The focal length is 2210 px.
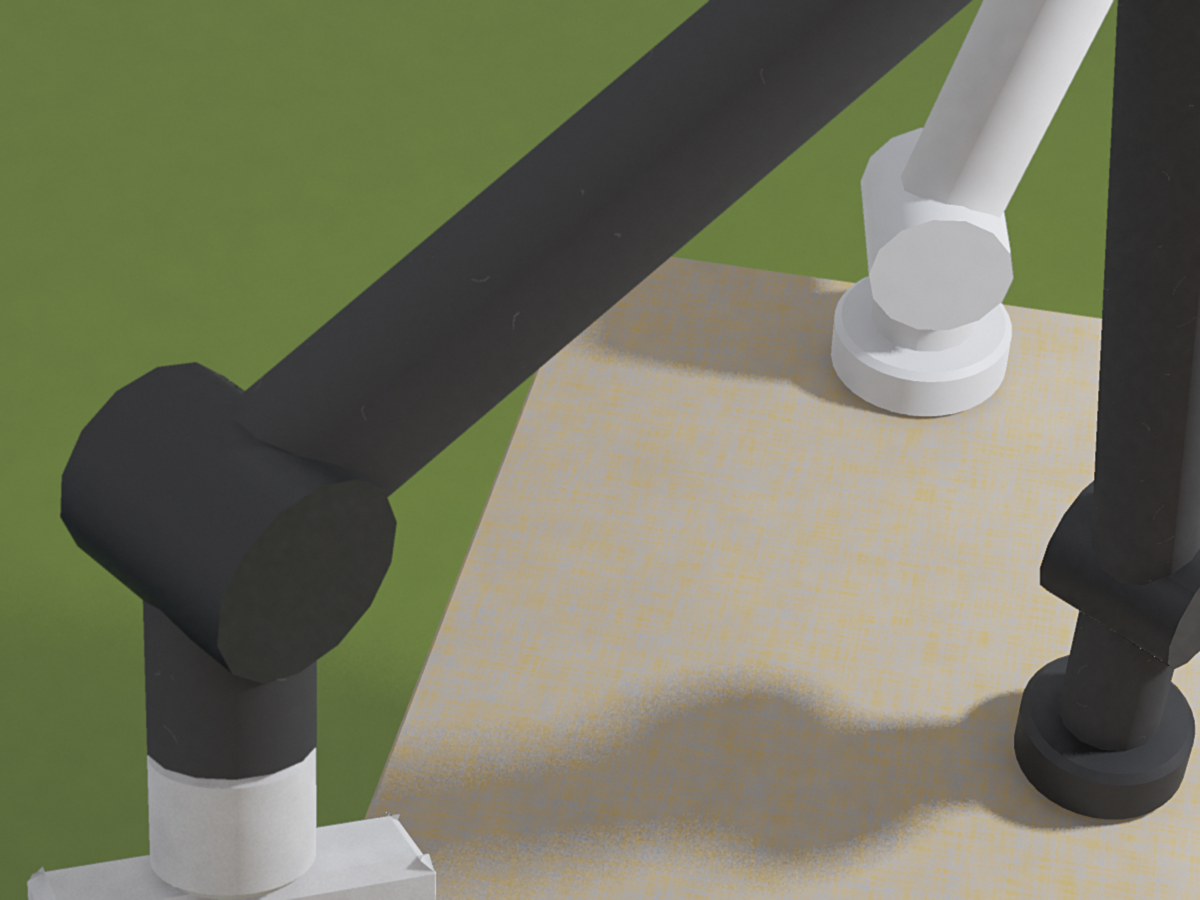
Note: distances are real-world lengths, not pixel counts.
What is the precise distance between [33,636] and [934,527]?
1.15 metres

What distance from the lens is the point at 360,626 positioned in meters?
2.13

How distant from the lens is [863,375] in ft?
4.27

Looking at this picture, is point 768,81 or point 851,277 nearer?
point 768,81

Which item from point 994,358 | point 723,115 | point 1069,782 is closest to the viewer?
point 723,115

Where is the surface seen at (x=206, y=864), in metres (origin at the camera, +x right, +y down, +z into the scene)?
(-0.114, 0.120, 0.642)

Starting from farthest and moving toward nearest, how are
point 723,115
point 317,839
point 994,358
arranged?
1. point 994,358
2. point 317,839
3. point 723,115

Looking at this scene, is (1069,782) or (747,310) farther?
(747,310)

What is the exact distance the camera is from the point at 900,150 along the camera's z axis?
50.07 inches

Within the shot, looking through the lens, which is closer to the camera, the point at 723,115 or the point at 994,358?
the point at 723,115

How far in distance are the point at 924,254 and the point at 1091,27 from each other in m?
0.16

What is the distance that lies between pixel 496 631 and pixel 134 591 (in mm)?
563

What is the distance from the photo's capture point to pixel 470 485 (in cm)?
227.3

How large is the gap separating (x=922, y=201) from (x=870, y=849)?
36.8 cm

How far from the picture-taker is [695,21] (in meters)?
0.64

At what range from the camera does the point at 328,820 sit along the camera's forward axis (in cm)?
196.6

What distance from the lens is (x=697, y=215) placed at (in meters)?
0.63

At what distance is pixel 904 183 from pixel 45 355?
1410 millimetres

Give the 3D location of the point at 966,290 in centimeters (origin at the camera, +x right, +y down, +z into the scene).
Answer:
(20.7, -9.0, 124.8)

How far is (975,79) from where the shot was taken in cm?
118.0

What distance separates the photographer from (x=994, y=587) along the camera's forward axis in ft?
3.97

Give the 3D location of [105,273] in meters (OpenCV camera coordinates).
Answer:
(-0.564, -0.201, 2.524)

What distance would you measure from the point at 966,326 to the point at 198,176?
1.55 metres
